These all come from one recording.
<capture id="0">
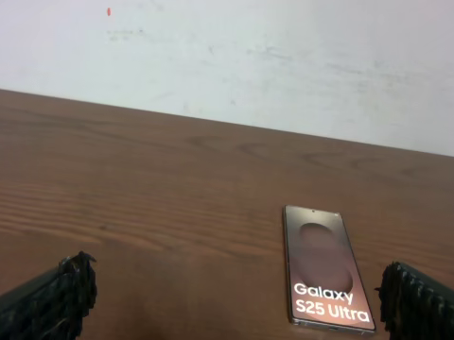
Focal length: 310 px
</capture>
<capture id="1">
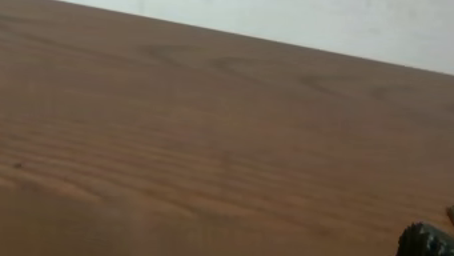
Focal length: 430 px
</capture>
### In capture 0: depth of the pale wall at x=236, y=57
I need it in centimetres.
Approximately 54.9 centimetres

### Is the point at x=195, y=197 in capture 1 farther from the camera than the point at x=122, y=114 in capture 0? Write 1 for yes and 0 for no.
0

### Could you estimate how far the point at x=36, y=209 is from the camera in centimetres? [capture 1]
Approximately 29.9 centimetres

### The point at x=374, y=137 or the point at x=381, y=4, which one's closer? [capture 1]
The point at x=374, y=137

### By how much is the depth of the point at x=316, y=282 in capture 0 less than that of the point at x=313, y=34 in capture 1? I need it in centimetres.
31.7 centimetres

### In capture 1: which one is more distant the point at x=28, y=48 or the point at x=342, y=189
The point at x=28, y=48

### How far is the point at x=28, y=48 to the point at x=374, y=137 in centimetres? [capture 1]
Approximately 38.7 centimetres

